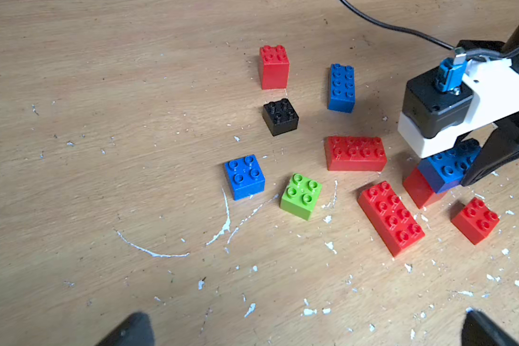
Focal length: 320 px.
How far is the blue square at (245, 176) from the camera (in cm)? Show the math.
Real size ~ 3.6 cm
Opposite edges: (240, 158), (251, 195)
Size in pixels = sqrt((251 - 240)**2 + (195 - 158)**2) = 39 px
Depth = focal length * real size / size in pixels = 320 * 3.6 / 39 = 29.5 cm
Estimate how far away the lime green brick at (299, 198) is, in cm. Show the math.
Real size ~ 3.6 cm
Opposite edges: (293, 213), (309, 178)
Size in pixels = sqrt((309 - 293)**2 + (213 - 178)**2) = 38 px
Depth = focal length * real size / size in pixels = 320 * 3.6 / 38 = 30.3 cm
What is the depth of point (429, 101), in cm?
19.2
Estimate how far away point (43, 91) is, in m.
0.35
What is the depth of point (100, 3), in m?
0.45
